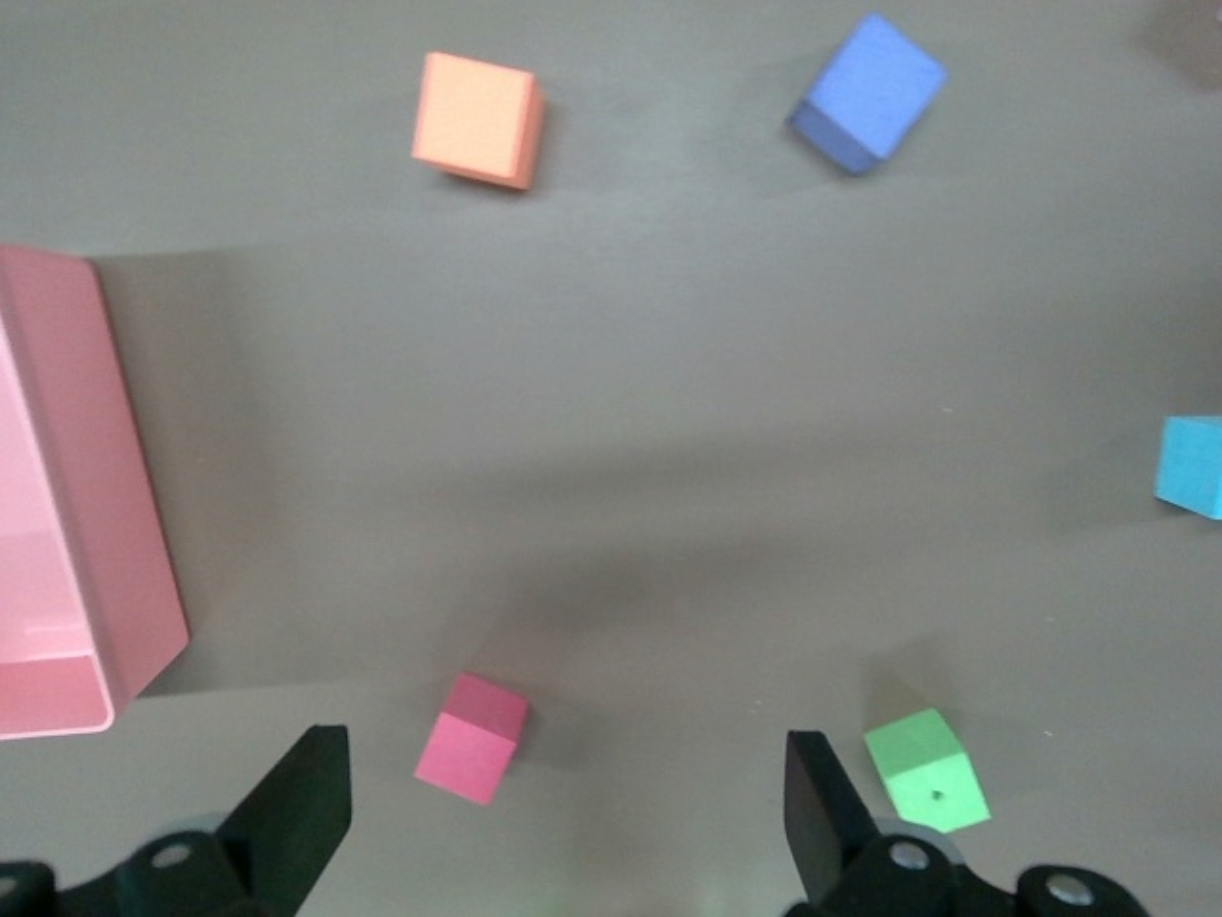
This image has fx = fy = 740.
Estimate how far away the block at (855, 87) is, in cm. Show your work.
Physical size: about 6.0 cm
Edge pixels: (827, 66), (909, 128)
Size in pixels = sqrt((909 - 827)^2 + (128 - 66)^2) = 103 px
Depth = focal length * physical size / size in pixels = 740 * 6.0 / 103 = 43.1 cm
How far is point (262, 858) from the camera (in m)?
0.115
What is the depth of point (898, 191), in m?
0.495
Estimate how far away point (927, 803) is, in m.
0.533
